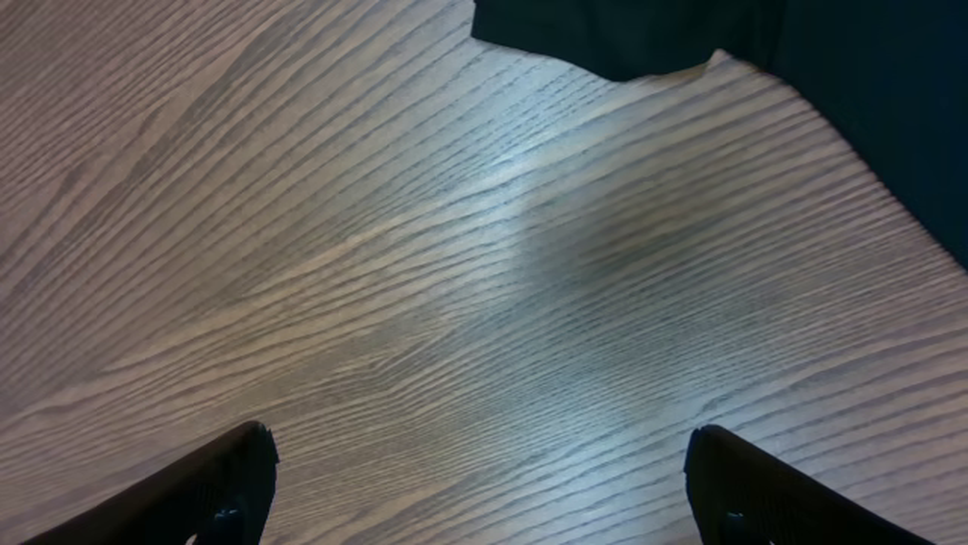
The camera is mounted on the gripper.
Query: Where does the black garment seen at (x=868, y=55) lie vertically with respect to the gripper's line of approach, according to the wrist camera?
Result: Shift 69 mm up to line up.
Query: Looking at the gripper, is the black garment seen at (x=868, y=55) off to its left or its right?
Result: Confirmed: right.
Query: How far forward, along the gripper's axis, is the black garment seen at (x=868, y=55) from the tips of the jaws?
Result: 158 mm ahead.
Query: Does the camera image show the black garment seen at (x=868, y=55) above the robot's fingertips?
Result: Yes.
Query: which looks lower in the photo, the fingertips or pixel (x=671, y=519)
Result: Pixel (x=671, y=519) is lower in the photo.
